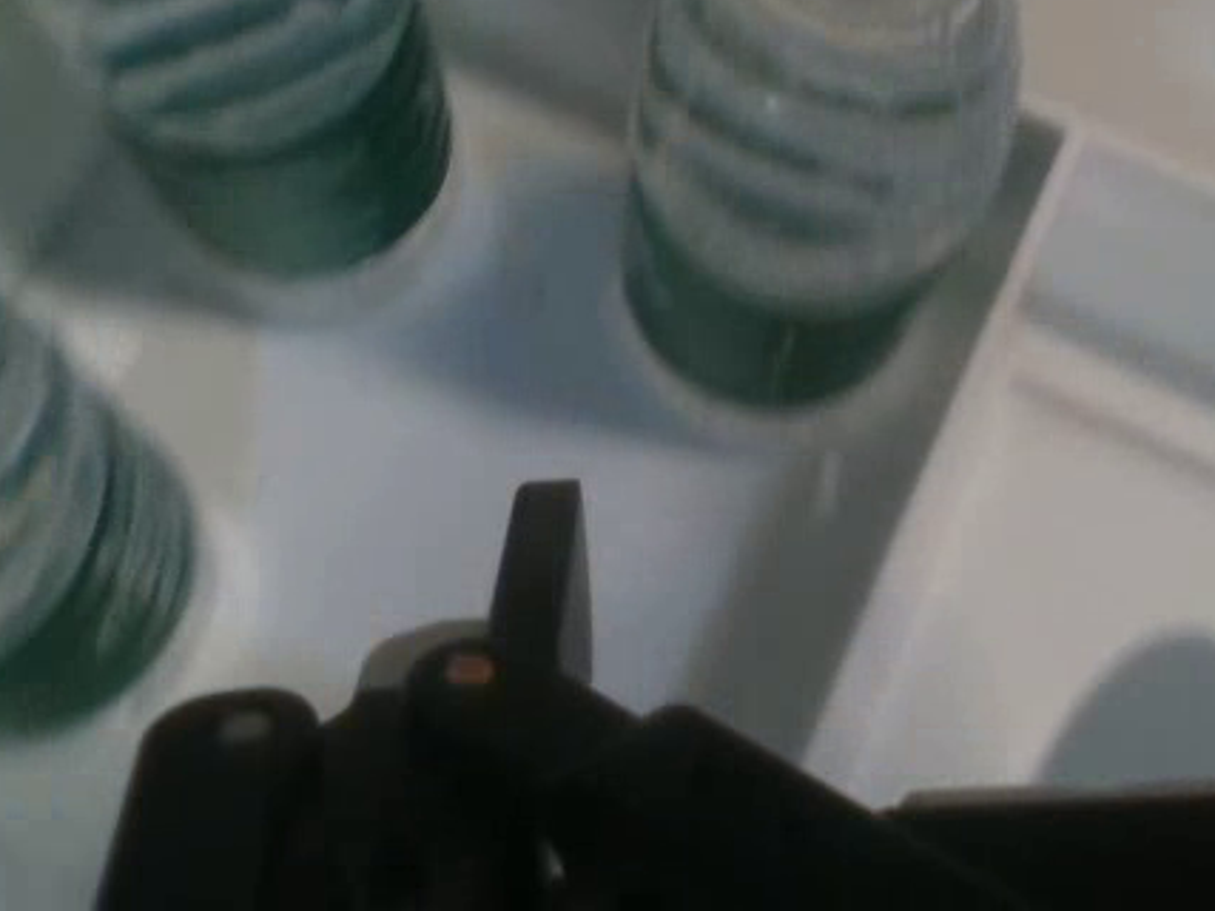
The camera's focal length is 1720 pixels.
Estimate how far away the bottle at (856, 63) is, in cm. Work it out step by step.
Actual span ≈ 5.5 cm
Edges: (650, 38), (1017, 84)
Span in pixels = √((1017 − 650)² + (84 − 38)²) = 370 px
Distance = focal length × actual span / span in pixels = 1720 × 5.5 / 370 = 25.6 cm
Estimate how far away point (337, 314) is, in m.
0.38
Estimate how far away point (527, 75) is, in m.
0.40
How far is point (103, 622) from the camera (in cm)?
28.8
